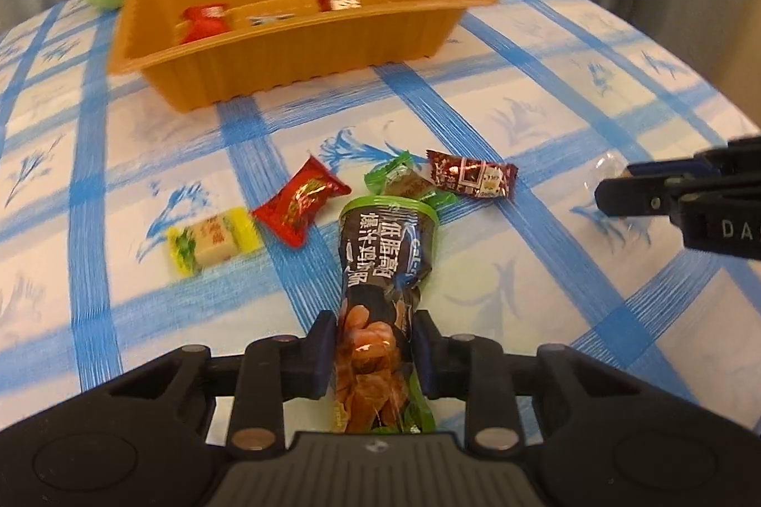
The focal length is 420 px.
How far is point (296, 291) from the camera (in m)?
0.191
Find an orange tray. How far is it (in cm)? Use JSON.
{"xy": [297, 52], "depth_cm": 26.1}
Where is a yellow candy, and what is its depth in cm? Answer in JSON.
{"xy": [214, 241], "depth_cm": 19.4}
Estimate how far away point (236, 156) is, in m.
0.246
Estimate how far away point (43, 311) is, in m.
0.172
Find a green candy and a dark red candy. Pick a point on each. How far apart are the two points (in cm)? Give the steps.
Green candy: pixel (400, 182), depth ≈ 21.6 cm
Dark red candy: pixel (471, 182), depth ≈ 21.8 cm
Gap in the image plane ≈ 3.8 cm
Depth gap = 21.8 - 21.6 = 0.2 cm
Total distance = sqrt(gap in the image plane^2 + depth gap^2) = sqrt(3.8^2 + 0.2^2) = 3.8 cm
